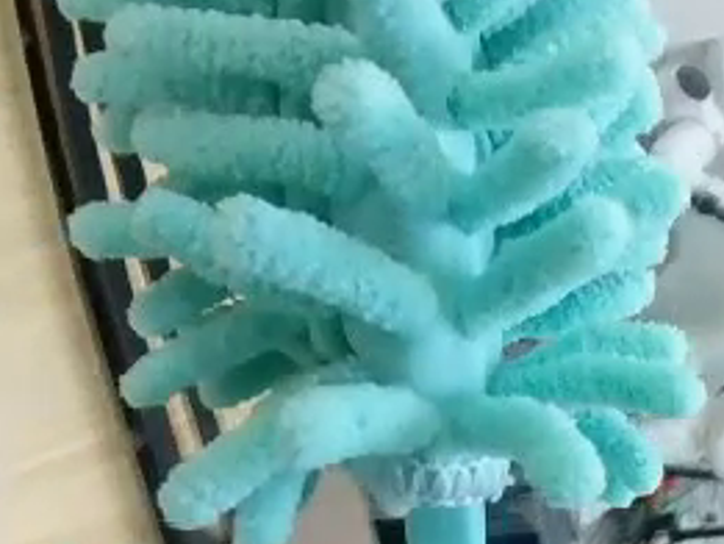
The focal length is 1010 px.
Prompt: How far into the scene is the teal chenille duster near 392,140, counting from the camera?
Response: 11.2cm

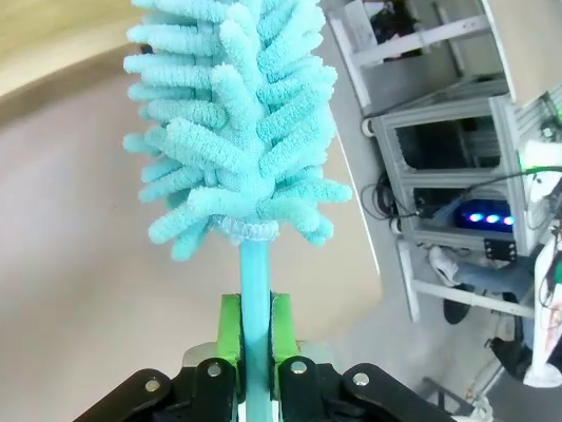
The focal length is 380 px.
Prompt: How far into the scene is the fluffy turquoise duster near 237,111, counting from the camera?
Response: 11.2cm

